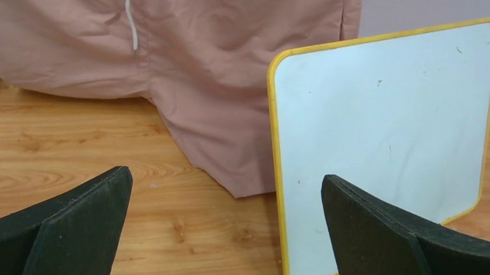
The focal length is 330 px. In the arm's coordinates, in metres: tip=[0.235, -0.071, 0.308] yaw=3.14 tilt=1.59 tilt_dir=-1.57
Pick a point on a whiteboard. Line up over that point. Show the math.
Whiteboard: at (379, 99)
Going straight down, the gripper lands: below the image
Gap right in the image: about 0.179 m
Gap up in the image: about 0.188 m
Image right, in the arm's axes = (cos(yaw), sin(yaw)) = (cos(3.14), sin(3.14)) = (-1.000, 0.002)
Image up, in the arm's axes = (-sin(yaw), cos(yaw)) = (-0.002, -1.000)
Move = gap right * image right + gap up * image up = 0.179 * (-1.000, 0.002) + 0.188 * (-0.002, -1.000) = (-0.179, -0.188) m
Target = tip + move = (0.235, -0.071) + (-0.179, -0.188) = (0.056, -0.259) m
Distance to move = sqrt((-0.179)^2 + (-0.188)^2) = 0.260 m
Lined up already (within 0.02 m)? 0.260 >= 0.02, so no
